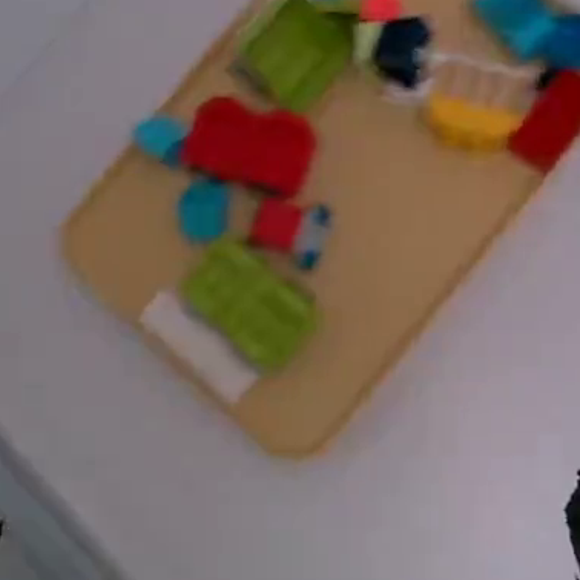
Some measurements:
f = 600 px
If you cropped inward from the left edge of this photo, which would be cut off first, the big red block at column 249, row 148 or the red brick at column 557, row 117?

The big red block.

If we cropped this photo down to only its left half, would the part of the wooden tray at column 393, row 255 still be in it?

No.

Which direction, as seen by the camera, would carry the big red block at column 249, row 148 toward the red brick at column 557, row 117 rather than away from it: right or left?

Right.

